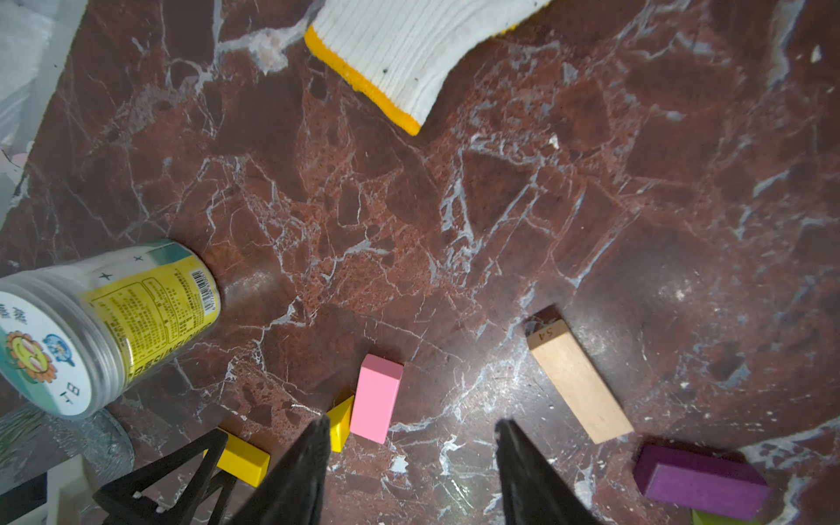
Suppose the camera were aimed squarely at the yellow block @ (339, 414). Which way, right or left, should it pan to center the purple block @ (698, 482)?
right
If this picture were rotated 90 degrees counterclockwise, which of the pink block @ (380, 374) or the purple block @ (698, 482) would be further left?
the pink block
Counting items across the picture from one side, which side, left or right, should you count from for the pink block @ (380, 374) to be counted after the purple block @ (698, 482)?
right
